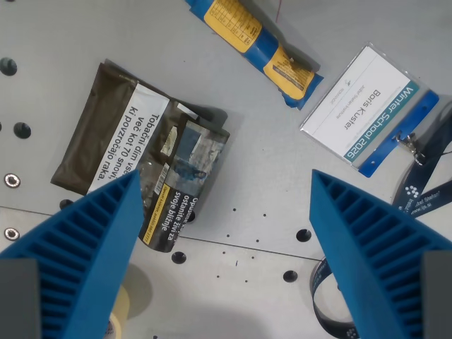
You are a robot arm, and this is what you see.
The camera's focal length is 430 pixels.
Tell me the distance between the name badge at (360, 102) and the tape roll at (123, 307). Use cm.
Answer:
36.0 cm
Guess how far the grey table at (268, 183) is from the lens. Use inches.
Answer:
18.9 in
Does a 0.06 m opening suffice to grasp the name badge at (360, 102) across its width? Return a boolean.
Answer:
false
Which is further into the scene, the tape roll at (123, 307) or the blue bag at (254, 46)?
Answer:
the tape roll
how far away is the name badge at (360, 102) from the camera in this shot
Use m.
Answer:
0.441 m
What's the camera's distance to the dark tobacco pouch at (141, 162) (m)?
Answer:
0.469 m
